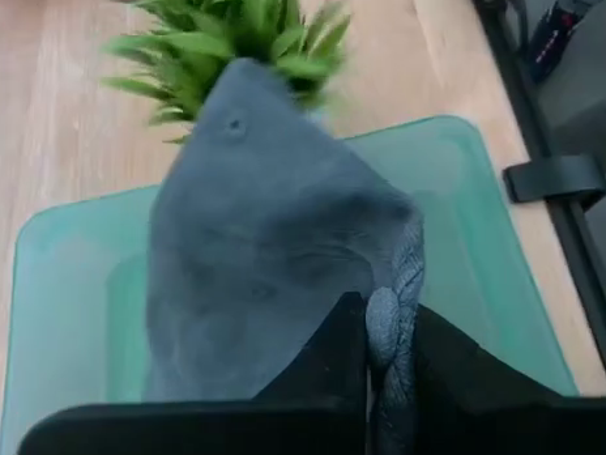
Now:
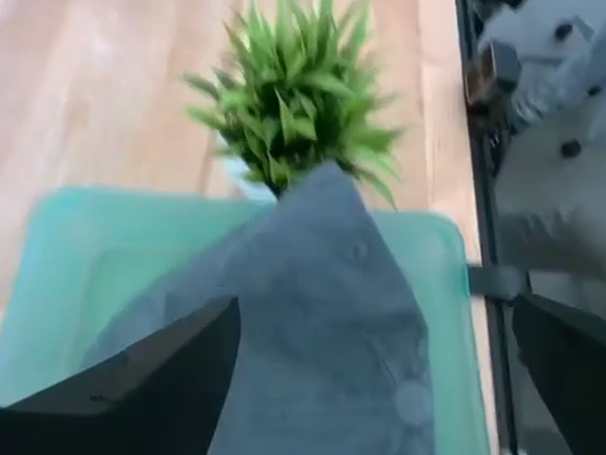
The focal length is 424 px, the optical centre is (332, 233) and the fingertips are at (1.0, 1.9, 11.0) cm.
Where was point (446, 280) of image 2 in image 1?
[474, 192]
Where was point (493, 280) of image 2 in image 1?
[551, 178]
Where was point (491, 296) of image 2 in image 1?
[553, 196]
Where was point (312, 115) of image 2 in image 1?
[227, 31]
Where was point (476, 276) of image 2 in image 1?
[522, 178]
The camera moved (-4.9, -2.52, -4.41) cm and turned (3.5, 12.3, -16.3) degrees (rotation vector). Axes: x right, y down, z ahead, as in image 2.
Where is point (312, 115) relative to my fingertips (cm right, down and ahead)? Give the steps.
Match in image 1: (227, 31)
Lens distortion: small
Corrected for the turn = (227, 31) rotated by (-3.5, -12.3, 16.3) degrees = (191, 15)
Shift in x = 191 - 312 = -121 px
Pixels from centre = 191 - 332 = -141 px
Depth = (focal length * move right - pixels from centre * move ahead) / shift = (424 * (-4.9) - (-141) * (-4.41)) / (-121) = (-2077.6 - 621.81) / (-121) = -2699.41 / (-121) = 22.3 cm
Right of the camera = (x - centre x) * depth / focal length = (312 - 332) * 22.3 / 424 = -1.1 cm
Down from the camera = (y - centre y) * depth / focal length = (115 - 233) * 22.3 / 424 = -6.2 cm
From the fingertips = (right, down, depth) - fingertips = (-1.1, -6.2, 22.3) - (1.0, 1.9, 11.0) = (-2.1, -8.1, 11.3) cm
Between the fingers? no
